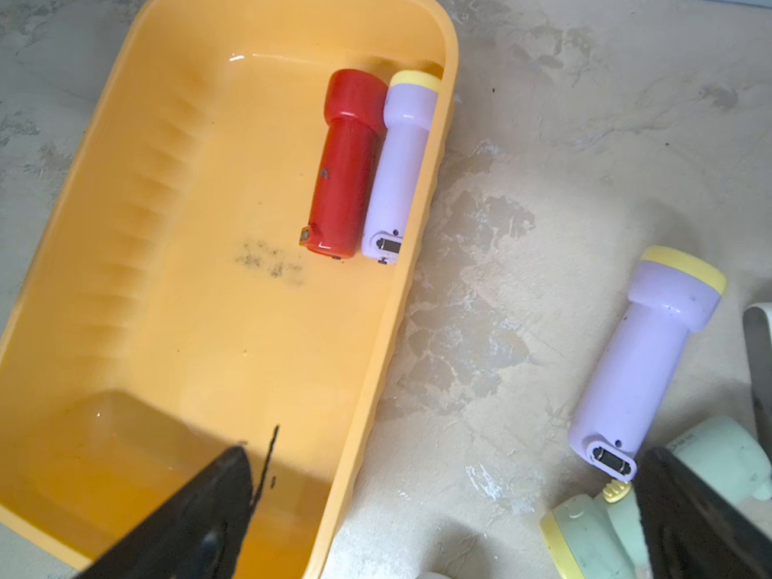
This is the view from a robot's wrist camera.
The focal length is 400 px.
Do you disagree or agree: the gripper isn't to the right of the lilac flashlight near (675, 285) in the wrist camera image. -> agree
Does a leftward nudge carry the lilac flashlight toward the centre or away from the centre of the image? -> toward the centre
